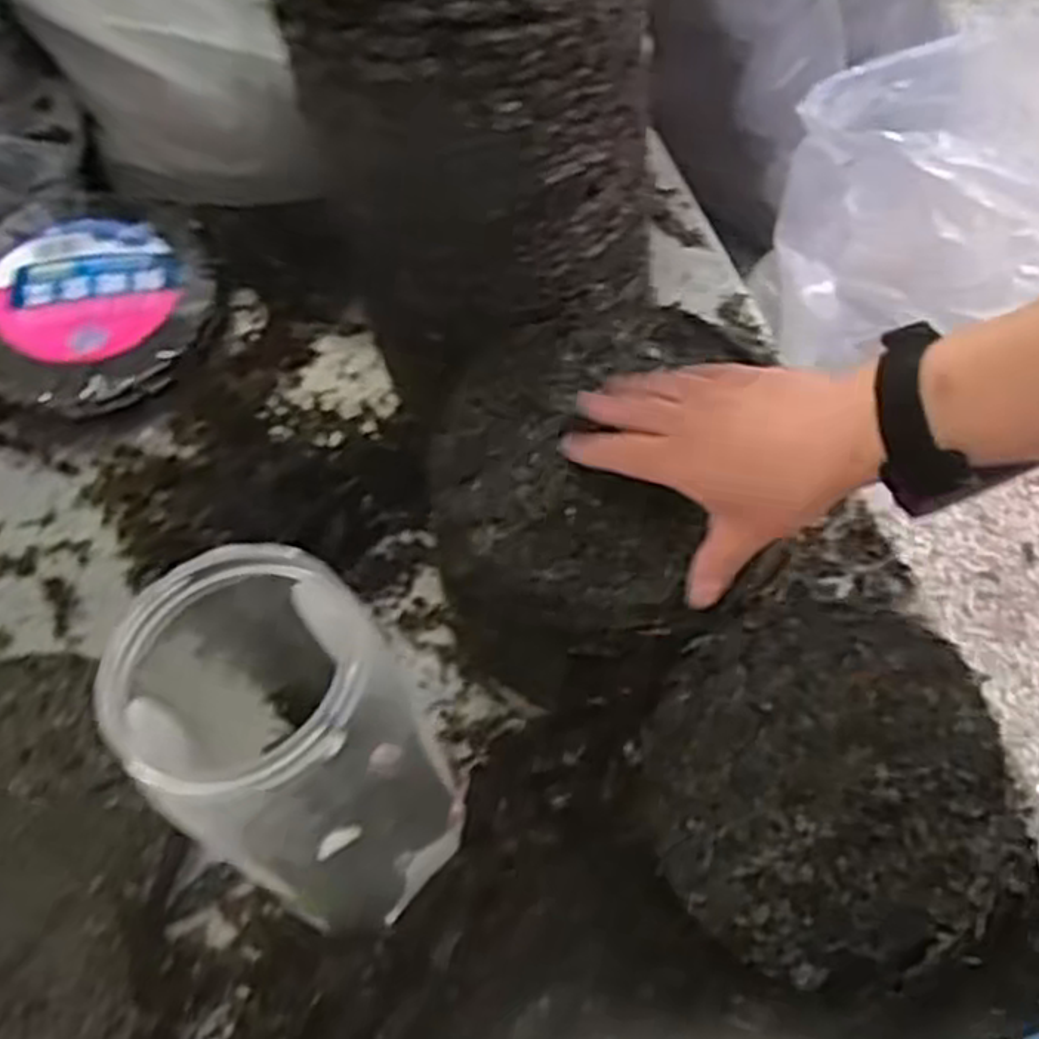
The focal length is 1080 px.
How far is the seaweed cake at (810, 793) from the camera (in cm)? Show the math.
Endpoints: (635, 793), (1023, 793)
Real size: about 20.4 cm
Size in the image = 1023 - 635 = 388 px
Distance = focal length * real size / size in the image = 1080 * 20.4 / 388 = 56.8 cm
